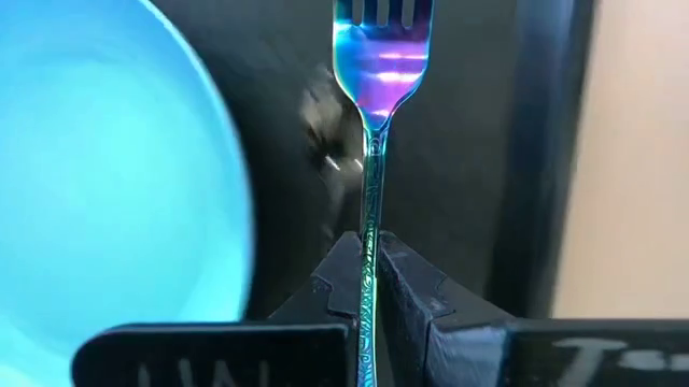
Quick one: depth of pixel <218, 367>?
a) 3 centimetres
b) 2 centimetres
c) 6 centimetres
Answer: a
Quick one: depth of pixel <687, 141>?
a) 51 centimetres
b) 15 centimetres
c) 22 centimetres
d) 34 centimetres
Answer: b
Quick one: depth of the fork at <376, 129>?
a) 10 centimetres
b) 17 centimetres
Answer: a
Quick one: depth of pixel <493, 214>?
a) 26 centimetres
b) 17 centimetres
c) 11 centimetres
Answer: b
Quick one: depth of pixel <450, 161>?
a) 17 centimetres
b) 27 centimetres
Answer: a
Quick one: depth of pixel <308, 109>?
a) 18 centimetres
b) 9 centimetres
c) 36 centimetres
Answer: a
